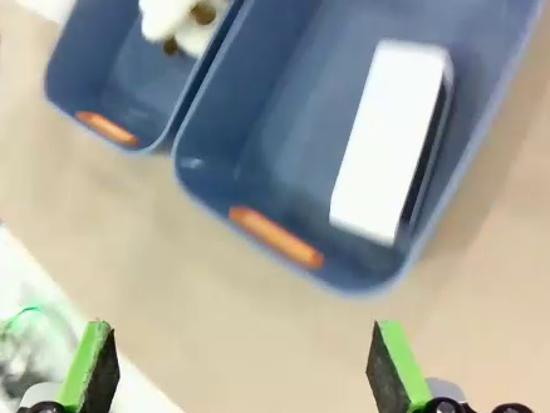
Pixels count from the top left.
viewer distance to the point at x=374, y=175 (m): 0.291
viewer distance to the point at x=404, y=181 (m): 0.281
viewer distance to the point at x=486, y=367 (m): 0.323
viewer distance to the point at x=157, y=378 (m): 0.463
viewer distance to the point at x=225, y=19 (m): 0.334
viewer distance to the point at x=472, y=129 (m): 0.336
viewer distance to the point at x=161, y=59 (m): 0.473
